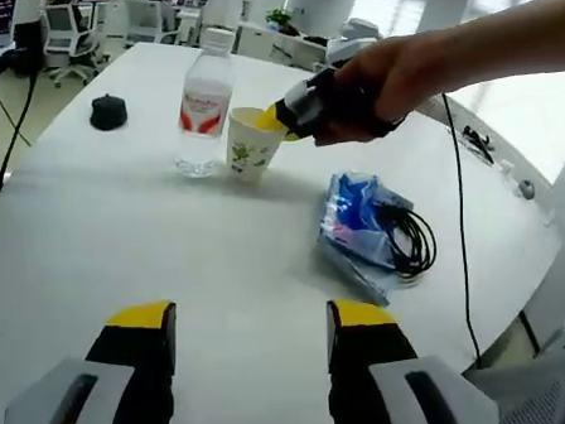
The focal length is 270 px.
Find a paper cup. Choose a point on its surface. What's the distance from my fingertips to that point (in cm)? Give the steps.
Where the fingertips would meet: at (245, 289), depth ≈ 12.4 cm
Paper cup: at (251, 144), depth ≈ 30.6 cm
Forward = object depth − fingertip depth = 30.6 − 12.4 = 18.2 cm
Right of the fingertips ≈ 0.3 cm
Down from the fingertips ≈ -9.9 cm
Distance = √(forward² + right² + down²) = √(18.2² + 0.3² + (-9.9)²) = 20.7 cm
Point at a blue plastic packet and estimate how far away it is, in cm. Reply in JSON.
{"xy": [356, 245], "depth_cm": 26.8}
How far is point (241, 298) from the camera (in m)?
0.22
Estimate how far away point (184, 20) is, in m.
2.45
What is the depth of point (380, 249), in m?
0.26
